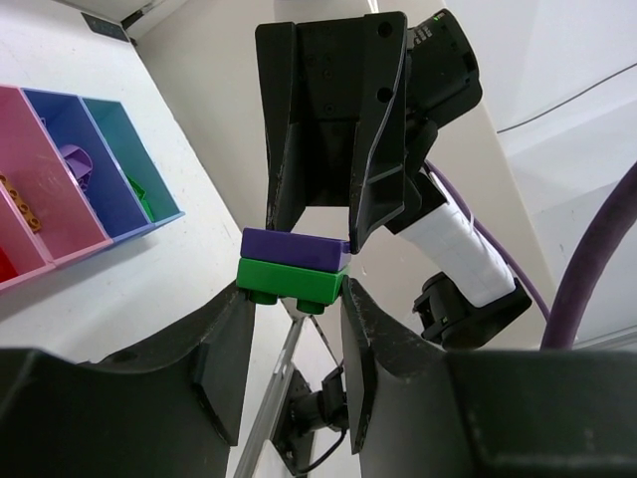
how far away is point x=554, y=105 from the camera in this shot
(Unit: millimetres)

1217 mm

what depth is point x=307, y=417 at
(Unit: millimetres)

677 mm

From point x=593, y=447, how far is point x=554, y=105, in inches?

58.0 in

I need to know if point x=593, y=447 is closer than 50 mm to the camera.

yes

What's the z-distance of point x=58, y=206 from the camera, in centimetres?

38.4 cm

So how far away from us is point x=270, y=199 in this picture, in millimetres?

175 mm

